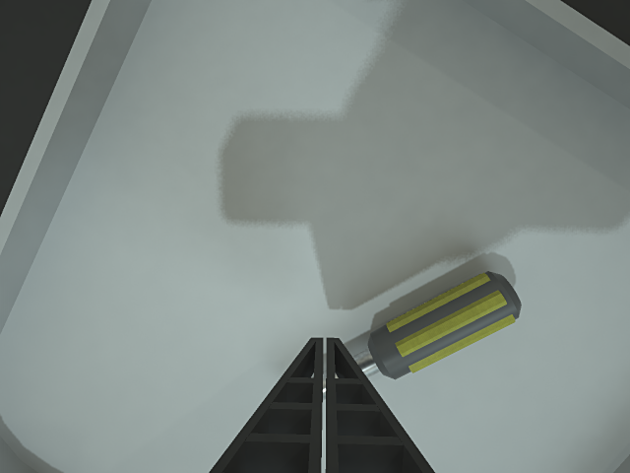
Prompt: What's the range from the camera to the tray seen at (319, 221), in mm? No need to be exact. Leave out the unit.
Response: 152

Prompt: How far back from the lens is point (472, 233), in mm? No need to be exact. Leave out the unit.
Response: 150

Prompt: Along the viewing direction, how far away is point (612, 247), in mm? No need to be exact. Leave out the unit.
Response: 149

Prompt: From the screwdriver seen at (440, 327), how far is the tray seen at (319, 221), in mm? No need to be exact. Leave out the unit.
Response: 57

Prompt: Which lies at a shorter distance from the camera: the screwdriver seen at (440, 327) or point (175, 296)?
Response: screwdriver seen at (440, 327)

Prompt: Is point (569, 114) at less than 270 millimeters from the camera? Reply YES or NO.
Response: YES.

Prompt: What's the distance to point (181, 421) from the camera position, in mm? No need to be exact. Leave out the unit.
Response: 172

